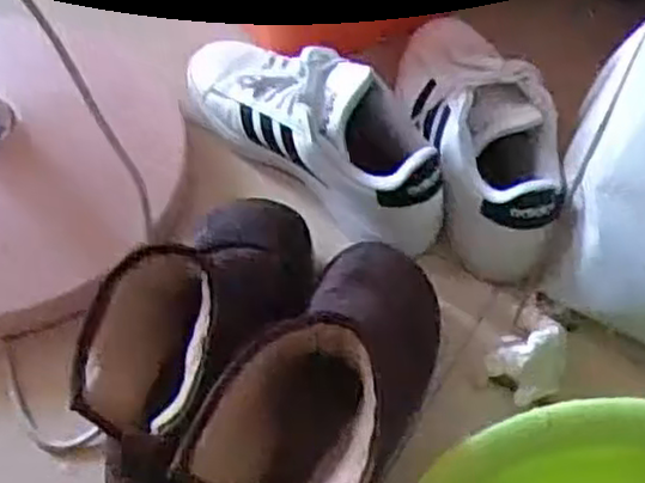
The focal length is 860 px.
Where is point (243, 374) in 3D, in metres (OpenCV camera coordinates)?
(-0.044, 0.075, 0.478)

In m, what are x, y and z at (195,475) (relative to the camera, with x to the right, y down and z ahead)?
(-0.068, 0.125, 0.457)

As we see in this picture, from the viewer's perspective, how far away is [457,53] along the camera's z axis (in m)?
0.775

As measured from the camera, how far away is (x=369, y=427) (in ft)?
1.552

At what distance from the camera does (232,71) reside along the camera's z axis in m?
0.763

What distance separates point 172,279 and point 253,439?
111 mm

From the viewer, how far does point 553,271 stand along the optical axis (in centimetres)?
71.6

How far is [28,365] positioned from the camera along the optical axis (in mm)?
672

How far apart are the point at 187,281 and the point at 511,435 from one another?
213 millimetres

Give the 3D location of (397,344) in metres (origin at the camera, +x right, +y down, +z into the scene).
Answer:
(0.056, 0.076, 0.635)

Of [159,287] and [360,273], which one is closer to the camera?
[159,287]

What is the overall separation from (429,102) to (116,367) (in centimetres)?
40.7

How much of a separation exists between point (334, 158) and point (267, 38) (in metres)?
0.219

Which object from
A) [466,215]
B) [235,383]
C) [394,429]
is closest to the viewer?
[235,383]

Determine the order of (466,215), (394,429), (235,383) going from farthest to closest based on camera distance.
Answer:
(466,215)
(394,429)
(235,383)

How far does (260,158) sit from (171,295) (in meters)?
0.265

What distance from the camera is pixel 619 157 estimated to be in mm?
588

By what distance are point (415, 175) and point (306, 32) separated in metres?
0.260

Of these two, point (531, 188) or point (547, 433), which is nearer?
point (547, 433)

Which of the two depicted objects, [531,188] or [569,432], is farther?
[531,188]

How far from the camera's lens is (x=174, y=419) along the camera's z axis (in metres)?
0.475

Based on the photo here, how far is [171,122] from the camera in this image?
75.4 cm

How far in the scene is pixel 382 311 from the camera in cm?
62.5
